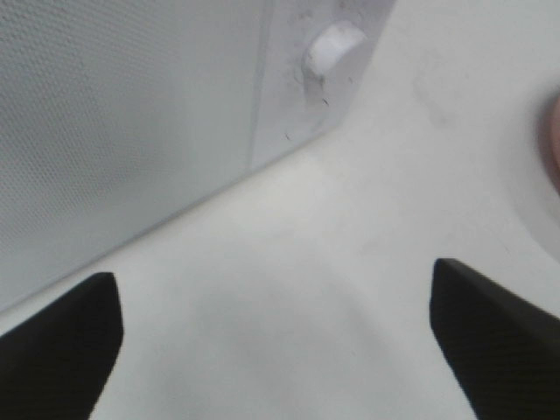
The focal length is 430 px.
<question>Pixel 381,146 — depth?
A) 337.4 cm B) 34.9 cm C) 74.3 cm D) 158.3 cm</question>
<answer>B) 34.9 cm</answer>
<question>Distance, pixel 381,146 to pixel 150,360?
A) 15.9 cm B) 11.1 cm C) 22.8 cm D) 32.7 cm</question>
<answer>C) 22.8 cm</answer>
<question>Could you estimate how far pixel 121,191 is from the camera?
A) 49.7 cm B) 20.6 cm C) 77.2 cm D) 32.0 cm</question>
<answer>B) 20.6 cm</answer>
<question>Work out how far pixel 316,165 is from the camera's viewpoint.
A) 73.8 cm B) 109.8 cm C) 49.5 cm D) 33.2 cm</question>
<answer>D) 33.2 cm</answer>
<question>Check which of pixel 343,37 and pixel 150,360 is farther from the camera.
A) pixel 150,360 B) pixel 343,37</question>
<answer>A) pixel 150,360</answer>
<question>What's the distance from my viewpoint to pixel 273,224?
A) 14.5 cm B) 30.4 cm</question>
<answer>B) 30.4 cm</answer>
<question>Please report the distance between the lens and pixel 367,332.
A) 52.1 cm B) 27.2 cm C) 191.6 cm D) 99.9 cm</question>
<answer>B) 27.2 cm</answer>
